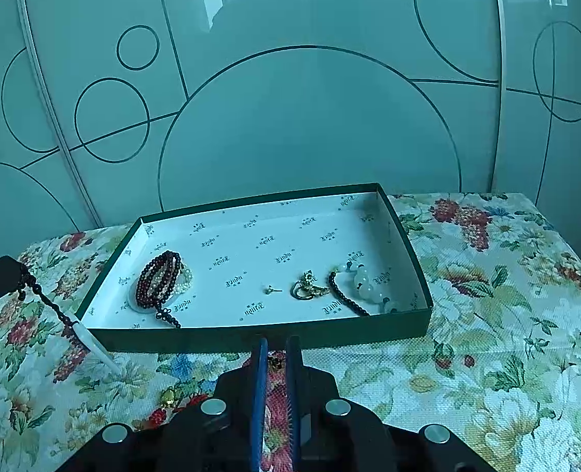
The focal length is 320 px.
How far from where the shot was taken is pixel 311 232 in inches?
14.88

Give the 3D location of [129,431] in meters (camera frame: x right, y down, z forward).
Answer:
(-0.040, 0.048, 0.061)

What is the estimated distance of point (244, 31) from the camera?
0.358 metres

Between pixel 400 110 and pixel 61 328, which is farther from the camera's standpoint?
pixel 400 110

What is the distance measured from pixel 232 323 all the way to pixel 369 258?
0.154m

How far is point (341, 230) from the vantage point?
373mm

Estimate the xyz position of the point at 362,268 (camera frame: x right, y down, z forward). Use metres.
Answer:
(0.070, 0.030, 0.299)

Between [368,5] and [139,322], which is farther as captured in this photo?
[368,5]

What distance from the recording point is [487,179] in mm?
452

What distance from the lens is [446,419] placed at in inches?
6.81

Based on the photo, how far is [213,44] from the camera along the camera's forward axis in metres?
0.368

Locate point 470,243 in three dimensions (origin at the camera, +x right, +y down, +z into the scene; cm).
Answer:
(20.9, 0.4, 32.5)

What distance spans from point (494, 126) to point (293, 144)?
0.320m

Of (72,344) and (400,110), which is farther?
(400,110)

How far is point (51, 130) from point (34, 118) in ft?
0.172

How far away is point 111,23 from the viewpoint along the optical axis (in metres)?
0.336

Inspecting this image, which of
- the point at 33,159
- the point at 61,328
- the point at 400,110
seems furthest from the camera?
the point at 33,159

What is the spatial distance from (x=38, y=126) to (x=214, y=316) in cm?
50.7

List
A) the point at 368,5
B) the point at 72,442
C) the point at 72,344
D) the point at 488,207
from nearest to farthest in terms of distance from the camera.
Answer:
the point at 72,442, the point at 72,344, the point at 368,5, the point at 488,207

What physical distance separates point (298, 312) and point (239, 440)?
0.213m

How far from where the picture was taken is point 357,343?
238 millimetres

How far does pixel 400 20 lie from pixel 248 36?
0.670 ft

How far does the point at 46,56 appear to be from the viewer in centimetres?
34.9
